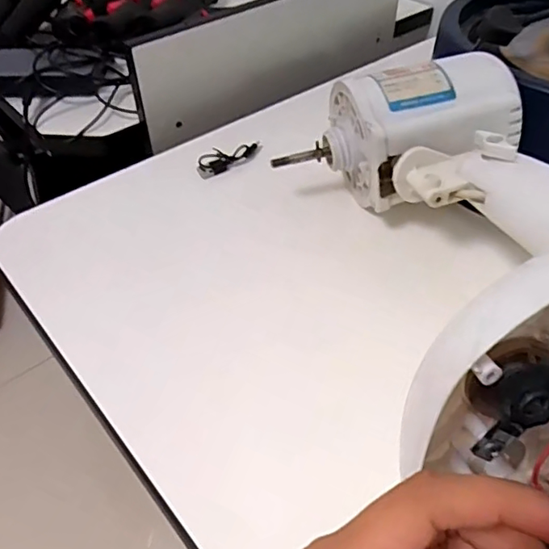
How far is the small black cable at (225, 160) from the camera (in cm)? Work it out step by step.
Edges: (200, 174), (258, 142)
Actual span ≈ 6.4 cm
Span in pixels = √((258 - 200)² + (174 - 142)²) = 66 px
Focal length ≈ 540 px
Depth = focal length × actual span / span in pixels = 540 × 6.4 / 66 = 52.4 cm
